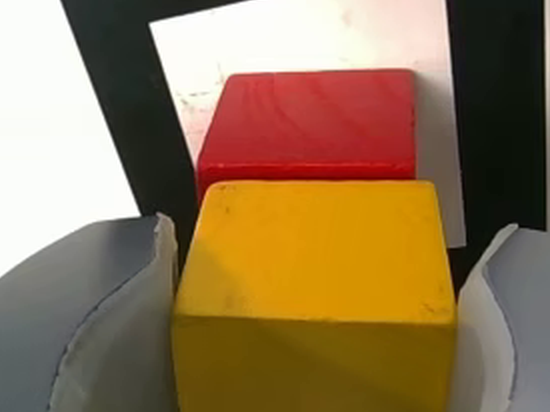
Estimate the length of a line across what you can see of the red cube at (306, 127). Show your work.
Physical span ≈ 4.0 cm
Edge pixels: (204, 137), (415, 117)
Span in pixels = √((415 − 204)² + (137 − 117)²) = 212 px
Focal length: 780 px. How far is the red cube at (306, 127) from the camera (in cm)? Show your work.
Depth = focal length × physical span ÷ span in pixels = 780 × 4.0 ÷ 212 = 14.7 cm
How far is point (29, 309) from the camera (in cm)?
9.6
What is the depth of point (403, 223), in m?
0.12
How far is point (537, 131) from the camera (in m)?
0.17
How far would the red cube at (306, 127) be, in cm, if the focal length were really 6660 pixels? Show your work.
Depth = focal length × physical span ÷ span in pixels = 6660 × 4.0 ÷ 212 = 125.7 cm
